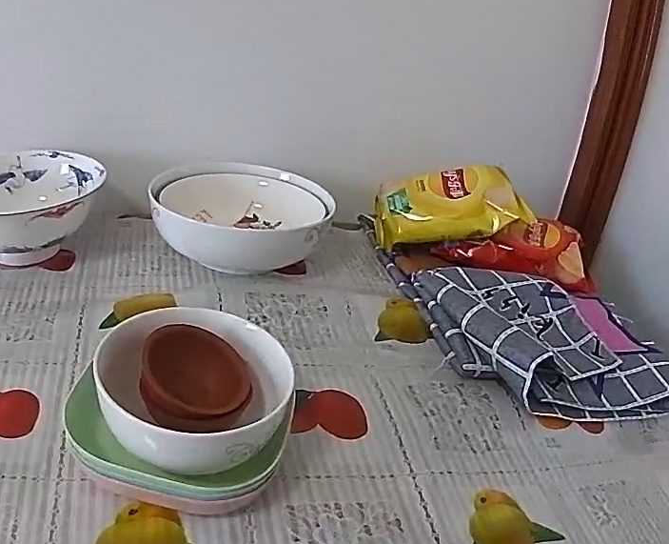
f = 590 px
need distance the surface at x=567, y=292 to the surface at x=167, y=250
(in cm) about 45.6 centimetres
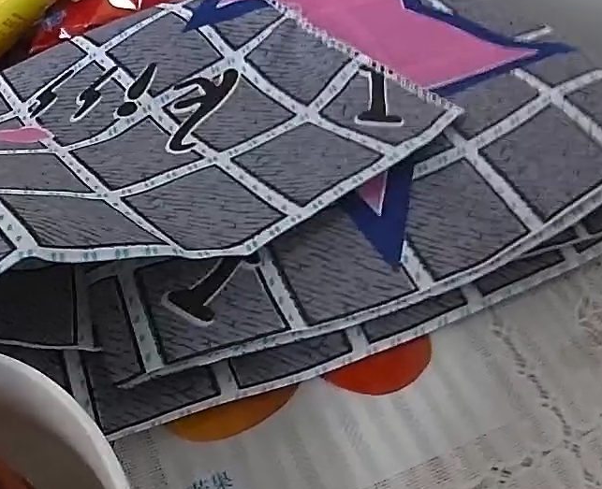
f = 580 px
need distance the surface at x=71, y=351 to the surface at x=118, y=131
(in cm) about 9.1 centimetres
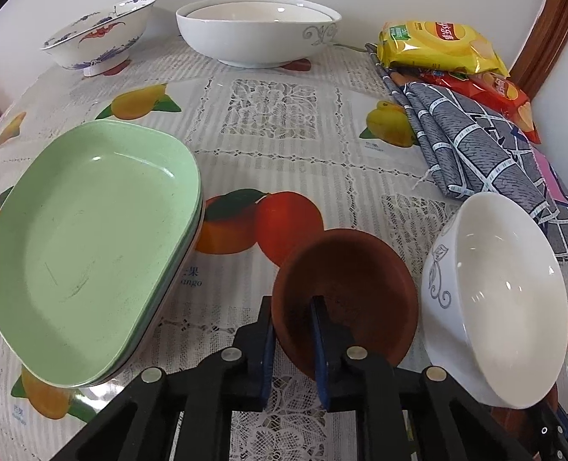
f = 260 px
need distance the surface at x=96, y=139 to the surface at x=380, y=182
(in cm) about 20.7 centimetres
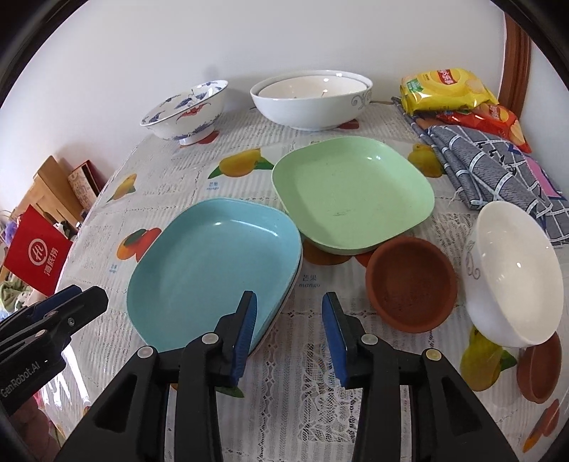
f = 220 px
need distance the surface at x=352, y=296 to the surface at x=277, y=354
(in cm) about 7.2 centimetres
